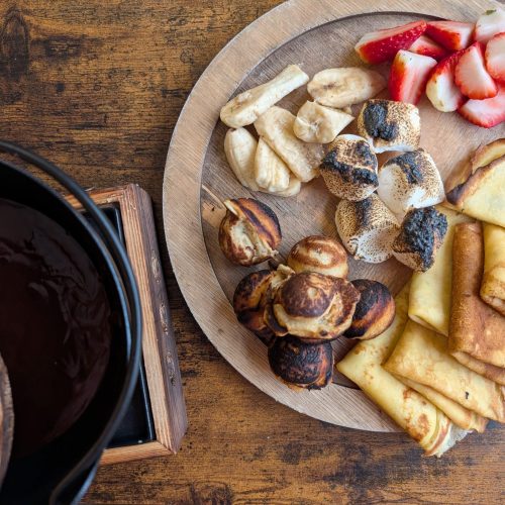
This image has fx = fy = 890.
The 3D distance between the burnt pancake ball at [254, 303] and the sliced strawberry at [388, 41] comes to 15.8 centimetres.
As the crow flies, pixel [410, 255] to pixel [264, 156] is 9.4 centimetres.
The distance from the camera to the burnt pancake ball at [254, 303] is 46.1 centimetres.
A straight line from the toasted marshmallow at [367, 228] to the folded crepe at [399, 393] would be 9.2 centimetres long.
